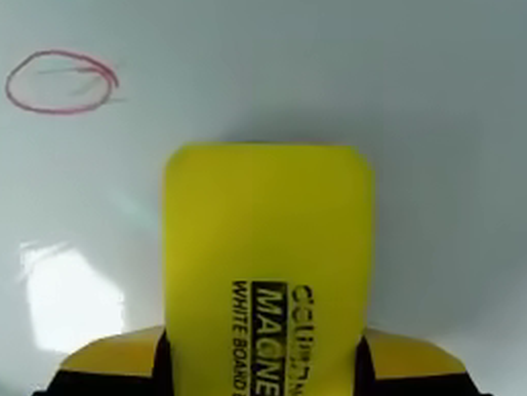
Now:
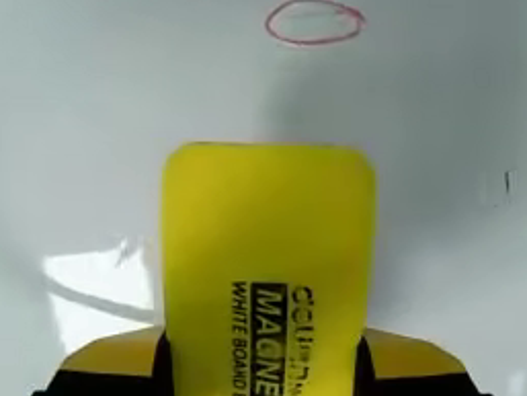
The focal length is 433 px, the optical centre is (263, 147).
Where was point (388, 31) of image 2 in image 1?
[145, 103]
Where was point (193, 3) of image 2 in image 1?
out of view
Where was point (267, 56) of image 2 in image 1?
out of view
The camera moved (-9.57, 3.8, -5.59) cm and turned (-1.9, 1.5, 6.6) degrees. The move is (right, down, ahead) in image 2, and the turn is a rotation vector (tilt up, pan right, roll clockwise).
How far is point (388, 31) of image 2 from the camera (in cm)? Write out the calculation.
In image 1: (145, 103)
Lens distortion: too large to triangulate
Depth by eye: about 18.1 cm
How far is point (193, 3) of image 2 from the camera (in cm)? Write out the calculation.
In image 1: out of view, so can't triangulate
Depth by eye: about 18.2 cm
